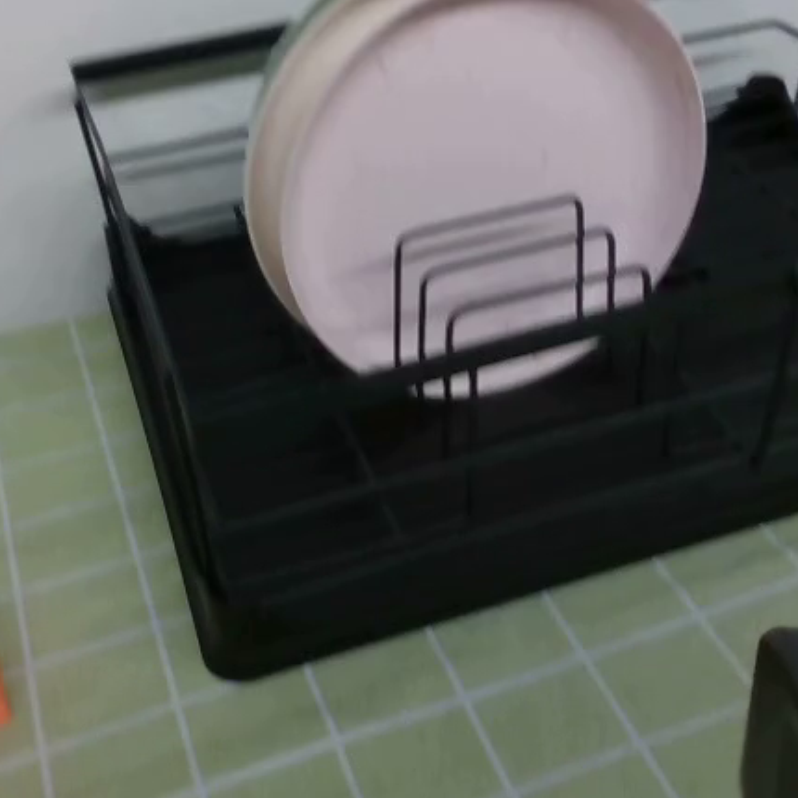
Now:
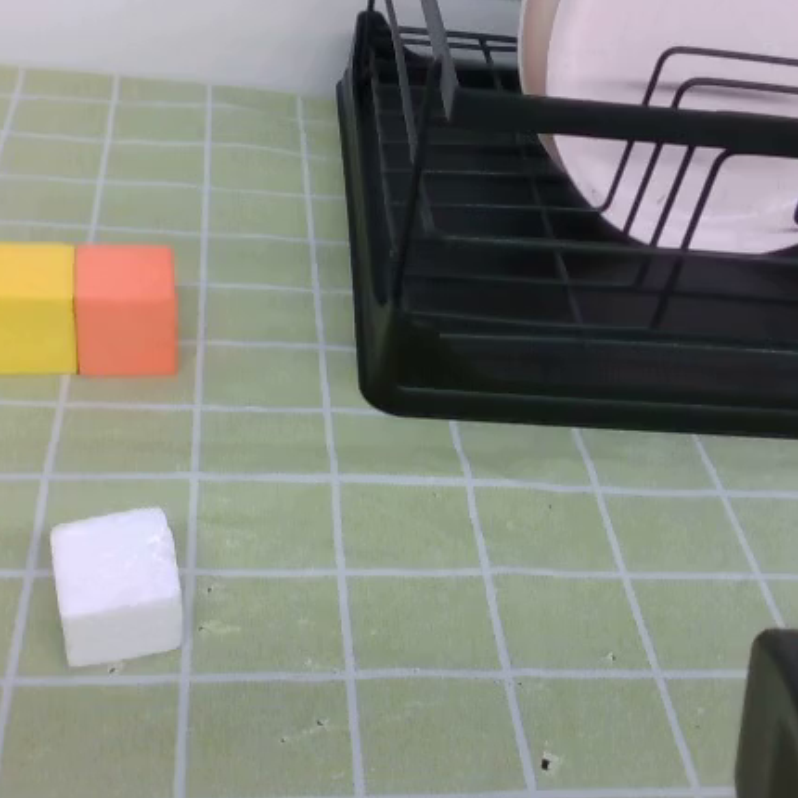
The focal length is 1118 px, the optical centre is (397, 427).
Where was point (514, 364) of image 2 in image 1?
[346, 598]
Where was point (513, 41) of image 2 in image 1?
hidden
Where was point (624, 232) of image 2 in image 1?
[419, 395]
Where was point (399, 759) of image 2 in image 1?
out of view
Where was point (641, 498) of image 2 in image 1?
[508, 692]
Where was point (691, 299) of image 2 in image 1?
[502, 442]
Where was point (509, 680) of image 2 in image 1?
out of view
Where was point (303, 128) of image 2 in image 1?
[82, 360]
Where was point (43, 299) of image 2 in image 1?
out of view
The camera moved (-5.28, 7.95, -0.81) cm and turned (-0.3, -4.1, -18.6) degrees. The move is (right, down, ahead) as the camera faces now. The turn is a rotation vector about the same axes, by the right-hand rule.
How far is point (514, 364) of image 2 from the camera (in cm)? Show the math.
Match in image 1: (346, 598)
Lens distortion: small
Without the rotation = (346, 598) rotated by (0.3, 4.1, 18.6) degrees = (374, 579)
Parallax in y = 579 - 364 = 215 px
Pixels from centre = 579 - 427 = 152 px
Depth = (focal length * move down - pixels from centre * move ahead) / parallax = (1118 * 7.95 - 152 * (-0.81)) / 215 = (8888.1 - (-123.12)) / 215 = 9011.22 / 215 = 41.9 cm
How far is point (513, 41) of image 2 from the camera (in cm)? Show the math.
Match in image 1: hidden, so can't triangulate
Depth by eye: about 66.0 cm
